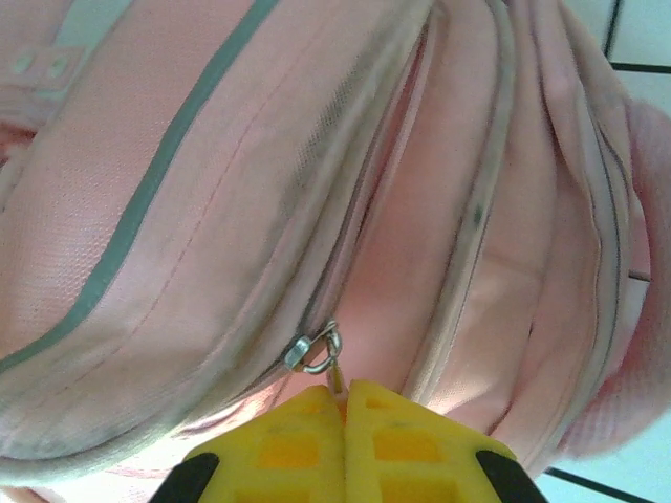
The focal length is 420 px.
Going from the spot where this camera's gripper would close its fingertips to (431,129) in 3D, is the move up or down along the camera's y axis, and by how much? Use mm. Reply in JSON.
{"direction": "up", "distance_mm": 76}

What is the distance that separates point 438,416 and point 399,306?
0.059 metres

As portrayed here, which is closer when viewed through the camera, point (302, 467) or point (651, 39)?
point (302, 467)

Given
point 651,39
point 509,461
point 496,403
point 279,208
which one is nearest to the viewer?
point 509,461

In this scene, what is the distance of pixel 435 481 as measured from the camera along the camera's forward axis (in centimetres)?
5.7

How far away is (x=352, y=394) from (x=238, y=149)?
0.232 ft

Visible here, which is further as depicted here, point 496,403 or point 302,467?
point 496,403

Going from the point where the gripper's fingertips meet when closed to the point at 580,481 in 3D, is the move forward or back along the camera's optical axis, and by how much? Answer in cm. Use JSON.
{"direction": "forward", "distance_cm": 9.9}

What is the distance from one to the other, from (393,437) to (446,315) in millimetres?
66

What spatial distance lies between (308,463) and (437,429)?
0.073 feet

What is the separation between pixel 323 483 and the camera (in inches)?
2.19

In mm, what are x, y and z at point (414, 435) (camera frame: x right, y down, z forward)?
(13, 30, 70)

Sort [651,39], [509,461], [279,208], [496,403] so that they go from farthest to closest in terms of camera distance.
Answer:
[651,39] → [496,403] → [279,208] → [509,461]

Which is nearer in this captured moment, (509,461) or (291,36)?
(509,461)

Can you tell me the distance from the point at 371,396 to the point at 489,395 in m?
0.082

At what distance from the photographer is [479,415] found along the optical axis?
145 millimetres

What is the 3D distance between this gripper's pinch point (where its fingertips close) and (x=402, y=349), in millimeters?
43

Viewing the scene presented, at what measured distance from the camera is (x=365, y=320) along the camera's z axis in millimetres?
131

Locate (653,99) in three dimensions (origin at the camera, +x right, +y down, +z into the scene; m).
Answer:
(0.153, -0.076, 0.197)

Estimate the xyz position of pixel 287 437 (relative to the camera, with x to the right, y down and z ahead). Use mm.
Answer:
(-8, 31, 70)

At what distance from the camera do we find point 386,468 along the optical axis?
0.059m

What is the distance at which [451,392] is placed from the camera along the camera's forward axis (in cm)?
14.2

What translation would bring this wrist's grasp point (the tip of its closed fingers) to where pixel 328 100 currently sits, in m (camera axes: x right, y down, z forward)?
(-0.004, -0.077, 0.020)

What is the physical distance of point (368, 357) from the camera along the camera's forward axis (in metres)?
0.131

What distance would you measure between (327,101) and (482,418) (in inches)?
4.64

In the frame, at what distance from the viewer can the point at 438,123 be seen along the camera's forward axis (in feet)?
0.442

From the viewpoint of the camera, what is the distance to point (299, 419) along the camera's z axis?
2.91 inches
